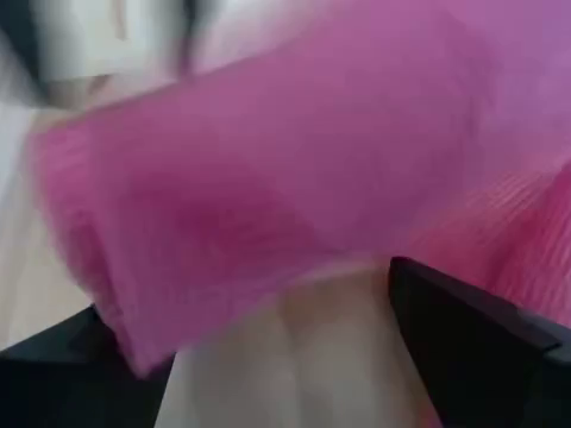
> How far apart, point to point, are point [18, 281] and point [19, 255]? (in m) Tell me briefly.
approx 0.009 m
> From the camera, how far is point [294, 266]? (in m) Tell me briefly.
About 0.100 m from the camera.
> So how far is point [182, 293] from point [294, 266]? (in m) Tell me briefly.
Just about 0.030 m.
